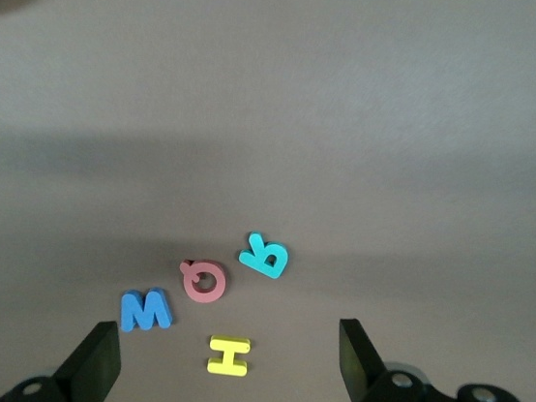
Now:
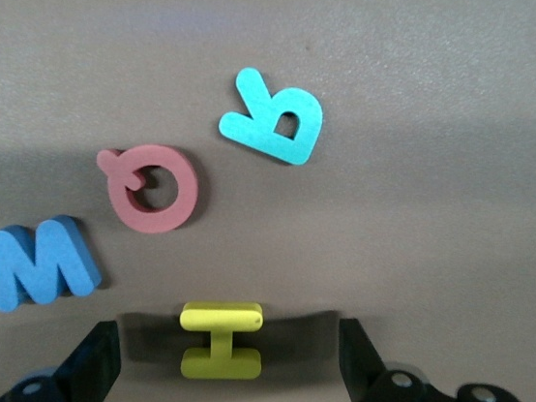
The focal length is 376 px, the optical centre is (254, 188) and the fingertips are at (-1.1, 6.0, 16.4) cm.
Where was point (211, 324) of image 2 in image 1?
[224, 347]
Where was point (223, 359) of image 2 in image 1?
[228, 365]
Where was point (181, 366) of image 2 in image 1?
[207, 366]
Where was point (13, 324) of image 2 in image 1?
[129, 337]
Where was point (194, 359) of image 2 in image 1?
[214, 363]
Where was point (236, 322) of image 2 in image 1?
[236, 347]
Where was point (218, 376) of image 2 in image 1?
[225, 373]
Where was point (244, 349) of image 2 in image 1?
[239, 360]
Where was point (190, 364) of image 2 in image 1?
[211, 366]
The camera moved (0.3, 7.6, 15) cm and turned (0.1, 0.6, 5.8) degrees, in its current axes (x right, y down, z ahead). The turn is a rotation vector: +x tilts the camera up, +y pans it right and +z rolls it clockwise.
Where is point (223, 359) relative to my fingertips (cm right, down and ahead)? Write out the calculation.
Same point in image 1: (228, 365)
Lens distortion: small
Corrected for the turn = (228, 365) rotated by (-0.1, -0.6, -5.8) degrees = (242, 368)
Shift in x = 242 - 223 = 19 px
Pixels from centre = 242 - 254 = -12 px
Depth = (focal length * move right - pixels from centre * move ahead) / shift = (376 * 0.3 - (-12) * 15) / 19 = (112.8 - (-180)) / 19 = 292.8 / 19 = 15.4 cm
Right of the camera = (x - centre x) * depth / focal length = (223 - 254) * 15.4 / 376 = -1.3 cm
Down from the camera = (y - centre y) * depth / focal length = (359 - 188) * 15.4 / 376 = 7.0 cm
From the fingertips = (right, down, depth) - fingertips = (-1.3, 7.0, 15.4) - (-1.1, 6.0, 16.4) = (-0.2, 1.0, -1.0) cm
If I closed now, would that point be between the fingertips? yes
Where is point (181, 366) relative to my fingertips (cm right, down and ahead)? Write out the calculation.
Same point in image 1: (207, 366)
Lens distortion: small
Corrected for the turn = (207, 366) rotated by (-0.1, -0.6, -5.8) degrees = (221, 371)
Shift in x = 221 - 181 = 40 px
Pixels from centre = 221 - 254 = -33 px
Depth = (focal length * move right - pixels from centre * move ahead) / shift = (376 * 0.3 - (-33) * 15) / 40 = (112.8 - (-495)) / 40 = 607.8 / 40 = 15.2 cm
Right of the camera = (x - centre x) * depth / focal length = (181 - 254) * 15.2 / 376 = -3.0 cm
Down from the camera = (y - centre y) * depth / focal length = (366 - 188) * 15.2 / 376 = 7.2 cm
From the fingertips = (right, down, depth) - fingertips = (-3.0, 7.2, 15.2) - (-1.1, 6.0, 16.4) = (-1.9, 1.2, -1.2) cm
If I closed now, would that point be between the fingertips? maybe
